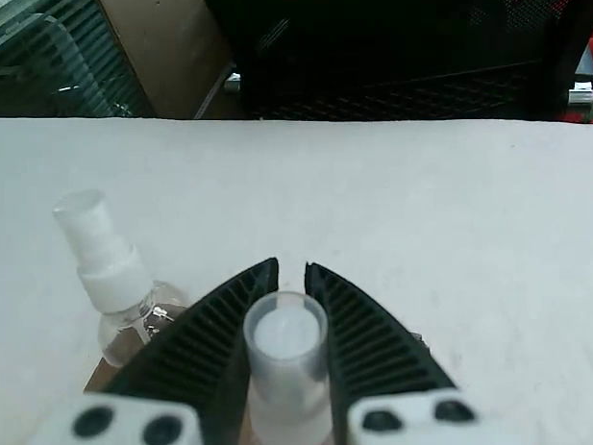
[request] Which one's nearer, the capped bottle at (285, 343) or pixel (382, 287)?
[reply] The capped bottle at (285, 343).
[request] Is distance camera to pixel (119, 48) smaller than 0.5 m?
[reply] no
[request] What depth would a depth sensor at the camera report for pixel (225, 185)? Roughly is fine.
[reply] 0.37 m or so.
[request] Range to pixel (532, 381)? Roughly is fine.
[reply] About 0.23 m from the camera.
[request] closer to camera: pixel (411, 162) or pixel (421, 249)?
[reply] Pixel (421, 249) is in front.
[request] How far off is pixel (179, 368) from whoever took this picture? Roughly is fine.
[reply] I'd estimate 0.09 m.
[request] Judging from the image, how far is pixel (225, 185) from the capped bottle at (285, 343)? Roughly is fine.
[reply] That's roughly 0.28 m.
